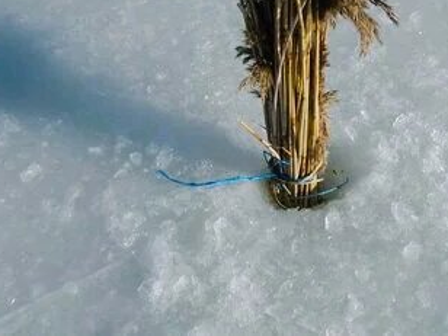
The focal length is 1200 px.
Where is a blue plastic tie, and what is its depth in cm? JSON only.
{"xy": [253, 178], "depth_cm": 230.6}
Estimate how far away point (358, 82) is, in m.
2.565
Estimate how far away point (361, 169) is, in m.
2.395
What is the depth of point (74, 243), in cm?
227.4
